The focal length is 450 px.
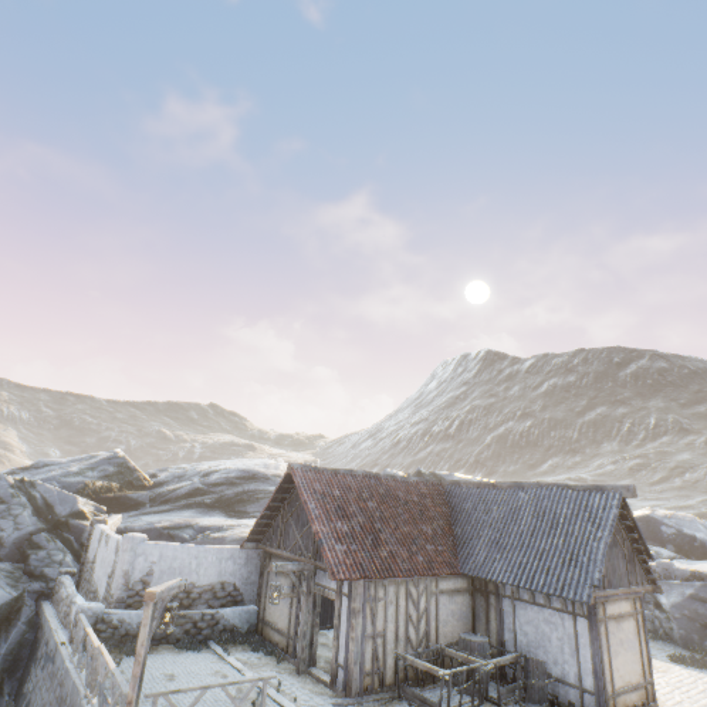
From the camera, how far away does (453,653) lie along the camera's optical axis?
1425cm

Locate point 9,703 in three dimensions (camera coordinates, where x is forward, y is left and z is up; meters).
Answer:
(16.75, 12.45, -12.59)

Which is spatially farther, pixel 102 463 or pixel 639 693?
pixel 102 463

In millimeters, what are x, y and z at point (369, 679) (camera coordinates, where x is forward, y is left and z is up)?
(13396, -398, -9085)

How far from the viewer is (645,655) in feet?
48.9

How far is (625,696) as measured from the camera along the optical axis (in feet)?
45.1

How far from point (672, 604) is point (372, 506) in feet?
52.9

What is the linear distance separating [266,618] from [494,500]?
9.44m

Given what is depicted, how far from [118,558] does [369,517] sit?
9.02 meters

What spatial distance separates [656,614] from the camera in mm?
23060

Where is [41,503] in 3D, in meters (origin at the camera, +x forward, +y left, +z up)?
(22.97, 15.88, -7.62)

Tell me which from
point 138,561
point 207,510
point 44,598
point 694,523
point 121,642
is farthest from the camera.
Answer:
point 694,523

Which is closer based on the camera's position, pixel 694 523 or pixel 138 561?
pixel 138 561

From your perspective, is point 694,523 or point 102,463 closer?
point 102,463

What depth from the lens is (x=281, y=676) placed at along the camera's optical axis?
14108mm

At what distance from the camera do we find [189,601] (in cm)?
1677

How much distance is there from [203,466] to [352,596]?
25.1 metres

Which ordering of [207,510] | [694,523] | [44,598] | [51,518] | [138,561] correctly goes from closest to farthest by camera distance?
[138,561] → [44,598] → [51,518] → [207,510] → [694,523]

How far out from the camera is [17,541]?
20.7 meters

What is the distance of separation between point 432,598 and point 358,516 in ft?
11.1

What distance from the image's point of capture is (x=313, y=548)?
15192 mm

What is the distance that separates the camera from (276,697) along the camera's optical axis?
12.6m

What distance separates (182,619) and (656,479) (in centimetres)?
7275
